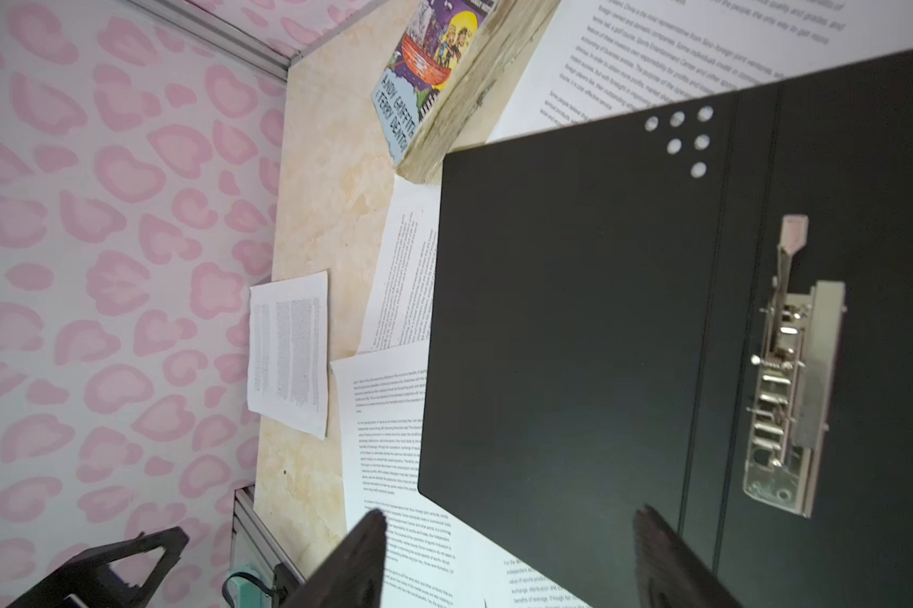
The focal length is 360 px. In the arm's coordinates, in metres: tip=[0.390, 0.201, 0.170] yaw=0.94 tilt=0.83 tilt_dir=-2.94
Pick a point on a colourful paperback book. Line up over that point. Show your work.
Colourful paperback book: pixel (440, 32)
Where the gripper would land: (666, 425)
Offset right in the image ≈ -0.174 m
Offset up in the image ≈ 0.303 m
Image right, in the arm's axes = (cos(yaw), sin(yaw)) = (cos(0.94), sin(0.94)) = (0.590, 0.808)
Image up, in the arm's axes = (-sin(yaw), cos(yaw)) = (-0.808, 0.590)
Move = offset right × image right + offset up × image up = -0.174 × (0.590, 0.808) + 0.303 × (-0.808, 0.590) = (-0.347, 0.038) m
Target = tip + move = (0.390, 0.201) + (-0.347, 0.038) = (0.043, 0.239) m
Length of the move = √((-0.347)² + 0.038²) = 0.349 m
Lined up before the move (within 0.02 m)? 0.349 ≥ 0.02, so no
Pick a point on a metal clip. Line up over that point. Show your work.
Metal clip: pixel (795, 363)
Where the gripper would land: (666, 425)
Offset right in the image ≈ 0.061 m
Offset up in the image ≈ 0.037 m
Image right, in the arm's axes = (cos(yaw), sin(yaw)) = (cos(0.94), sin(0.94)) = (0.590, 0.808)
Image up, in the arm's axes = (-sin(yaw), cos(yaw)) = (-0.808, 0.590)
Move = offset right × image right + offset up × image up = 0.061 × (0.590, 0.808) + 0.037 × (-0.808, 0.590) = (0.006, 0.071) m
Target = tip + move = (0.390, 0.201) + (0.006, 0.071) = (0.396, 0.272) m
Length of the move = √(0.006² + 0.071²) = 0.071 m
Lined up before the move (within 0.02 m)? 0.071 ≥ 0.02, so no
